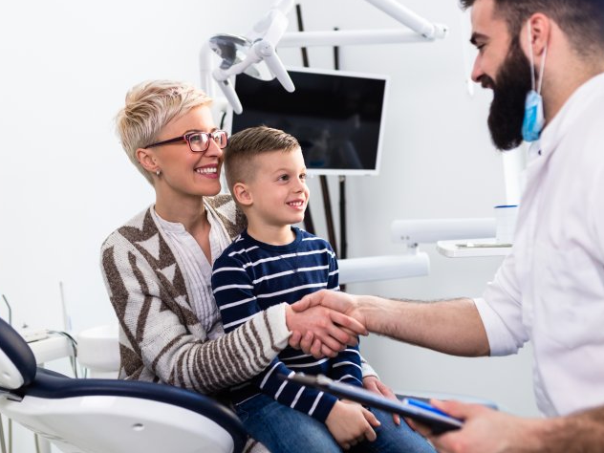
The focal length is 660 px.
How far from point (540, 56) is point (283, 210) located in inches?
24.3

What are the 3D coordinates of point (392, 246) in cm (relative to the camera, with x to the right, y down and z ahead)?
(43, 9, 316)

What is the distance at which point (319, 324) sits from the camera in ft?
4.02

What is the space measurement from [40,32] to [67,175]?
48cm

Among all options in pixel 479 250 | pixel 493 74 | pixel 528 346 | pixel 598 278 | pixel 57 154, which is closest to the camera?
pixel 598 278

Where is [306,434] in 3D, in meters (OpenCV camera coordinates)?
(0.01, 0.36, 1.15)

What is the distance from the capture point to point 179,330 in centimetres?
126

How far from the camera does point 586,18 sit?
3.34ft

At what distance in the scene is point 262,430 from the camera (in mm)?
1206

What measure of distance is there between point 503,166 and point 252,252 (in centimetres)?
173

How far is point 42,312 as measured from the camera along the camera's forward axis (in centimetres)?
220

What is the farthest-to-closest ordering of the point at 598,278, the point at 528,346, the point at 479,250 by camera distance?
the point at 528,346 > the point at 479,250 > the point at 598,278

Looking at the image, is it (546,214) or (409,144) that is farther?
(409,144)

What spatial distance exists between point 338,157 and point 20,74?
4.28ft

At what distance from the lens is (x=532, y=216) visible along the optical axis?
1.05m

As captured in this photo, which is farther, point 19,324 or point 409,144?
point 409,144

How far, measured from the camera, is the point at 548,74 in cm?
105

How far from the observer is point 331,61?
10.6 ft

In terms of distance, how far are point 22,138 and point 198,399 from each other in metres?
1.46

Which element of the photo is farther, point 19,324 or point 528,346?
point 528,346

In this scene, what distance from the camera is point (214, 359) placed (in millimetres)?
1180

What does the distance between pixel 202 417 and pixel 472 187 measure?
2092mm

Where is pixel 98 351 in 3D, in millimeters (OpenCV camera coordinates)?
(-479, 294, 1576)
